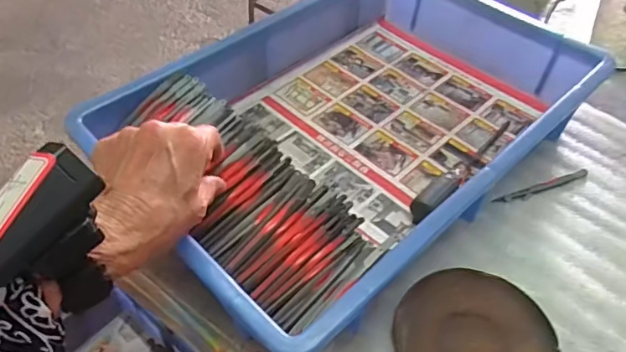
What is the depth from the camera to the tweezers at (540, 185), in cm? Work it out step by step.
Edge pixels: (492, 202), (587, 170)
Physical span parallel to the image plane ≈ 9.5 cm
Span in the image = √((587 − 492)² + (202 − 170)²) = 100 px
Focal length ≈ 510 px
Depth = focal length × physical span ÷ span in the image = 510 × 9.5 ÷ 100 = 48.5 cm
